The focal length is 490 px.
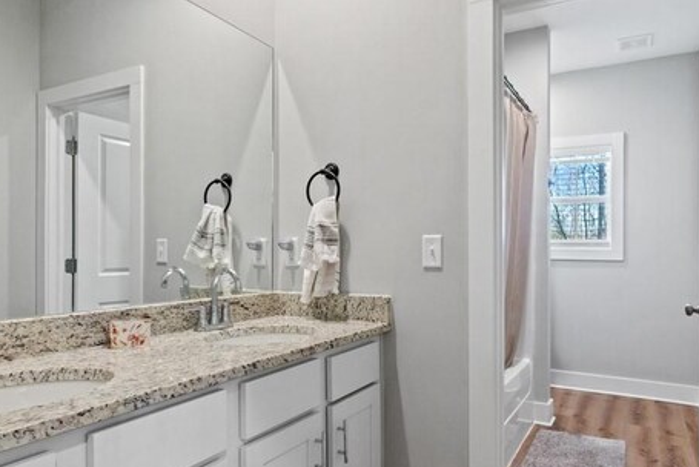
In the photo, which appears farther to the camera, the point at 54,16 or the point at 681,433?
the point at 681,433

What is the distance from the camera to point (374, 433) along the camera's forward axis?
5.72ft

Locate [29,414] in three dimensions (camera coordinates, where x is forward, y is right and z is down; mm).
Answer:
(859, -539, 307)

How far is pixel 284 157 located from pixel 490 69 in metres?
0.92

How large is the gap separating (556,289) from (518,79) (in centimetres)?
175

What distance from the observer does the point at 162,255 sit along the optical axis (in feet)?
5.82

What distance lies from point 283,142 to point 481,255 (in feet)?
3.28

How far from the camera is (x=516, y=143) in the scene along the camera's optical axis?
2.97m

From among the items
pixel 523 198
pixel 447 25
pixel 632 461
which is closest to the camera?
pixel 447 25

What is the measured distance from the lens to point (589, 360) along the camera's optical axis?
12.4 ft

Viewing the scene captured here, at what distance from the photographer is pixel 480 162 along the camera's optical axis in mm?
1628

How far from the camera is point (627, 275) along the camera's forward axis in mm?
3643

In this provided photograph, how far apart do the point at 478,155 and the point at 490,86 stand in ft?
0.76

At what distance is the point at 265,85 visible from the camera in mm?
2148

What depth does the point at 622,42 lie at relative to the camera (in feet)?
10.9

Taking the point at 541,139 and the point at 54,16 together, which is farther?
the point at 541,139

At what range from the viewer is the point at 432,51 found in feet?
5.78

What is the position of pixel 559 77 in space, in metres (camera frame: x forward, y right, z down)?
(4.01, 1.76, -1.30)

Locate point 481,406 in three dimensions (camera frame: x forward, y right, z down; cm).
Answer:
(161, 45, 59)

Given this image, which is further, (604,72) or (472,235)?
(604,72)

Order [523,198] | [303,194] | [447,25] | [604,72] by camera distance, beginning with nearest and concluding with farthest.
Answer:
[447,25]
[303,194]
[523,198]
[604,72]

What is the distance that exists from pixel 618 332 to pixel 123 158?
11.8 ft

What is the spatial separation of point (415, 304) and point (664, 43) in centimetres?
294
